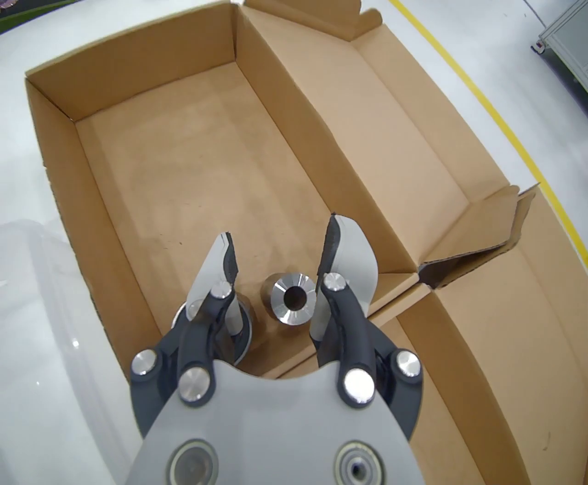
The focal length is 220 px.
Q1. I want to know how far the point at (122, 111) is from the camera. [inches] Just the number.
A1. 9.3

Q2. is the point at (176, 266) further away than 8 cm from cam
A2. yes

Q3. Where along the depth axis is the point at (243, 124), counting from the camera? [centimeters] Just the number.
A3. 24.7

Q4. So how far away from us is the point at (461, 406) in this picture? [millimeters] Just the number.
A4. 183

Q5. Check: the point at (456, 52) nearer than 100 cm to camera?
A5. no

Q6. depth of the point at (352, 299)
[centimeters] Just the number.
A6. 8.3

